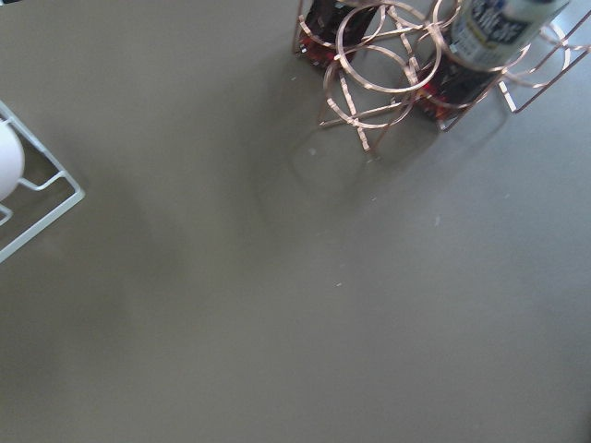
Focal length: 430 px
The spot at pixel 31,390 vs the spot at pixel 440,147: is the first one farther from the camera? Return a boolean.

false

Tell me which of the spot at pixel 504,40 and the spot at pixel 78,72 sits nearer to the lens.

the spot at pixel 504,40

I want to know how far the spot at pixel 504,40 is from the spot at pixel 227,385.

0.374 m

Estimate the distance between the camera and the spot at pixel 227,385.

0.374 m

Is it the case that the spot at pixel 234,233 lies farther from the camera than the spot at pixel 476,117? Return a boolean.

false

Straight-line distance, the spot at pixel 234,233 to the spot at pixel 476,117?

0.304 m

How far is the spot at pixel 31,390 from the spot at pixel 78,72?

0.307 m

